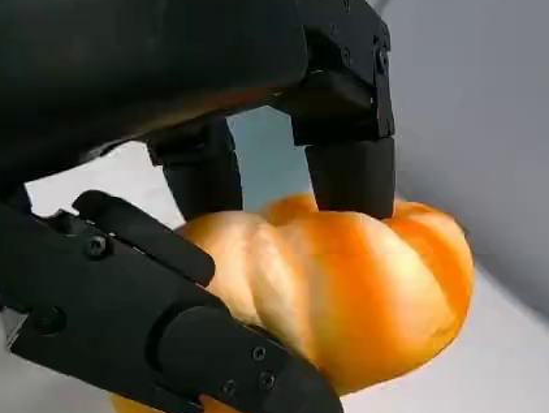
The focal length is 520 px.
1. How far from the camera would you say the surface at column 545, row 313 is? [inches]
15.4 in
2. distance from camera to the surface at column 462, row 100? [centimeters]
36.3 cm
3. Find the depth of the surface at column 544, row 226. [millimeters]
365 mm
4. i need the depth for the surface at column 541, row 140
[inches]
13.5 in
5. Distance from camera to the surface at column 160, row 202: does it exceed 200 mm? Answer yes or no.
yes
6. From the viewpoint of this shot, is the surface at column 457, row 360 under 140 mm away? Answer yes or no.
no
